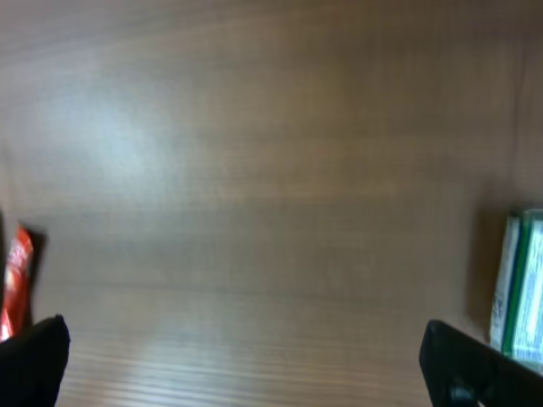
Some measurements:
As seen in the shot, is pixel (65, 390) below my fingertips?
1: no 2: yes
2
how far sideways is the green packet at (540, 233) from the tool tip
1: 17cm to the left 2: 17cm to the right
2
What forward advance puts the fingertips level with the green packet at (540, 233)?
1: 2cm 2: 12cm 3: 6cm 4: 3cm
2
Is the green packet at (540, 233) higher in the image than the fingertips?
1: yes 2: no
1
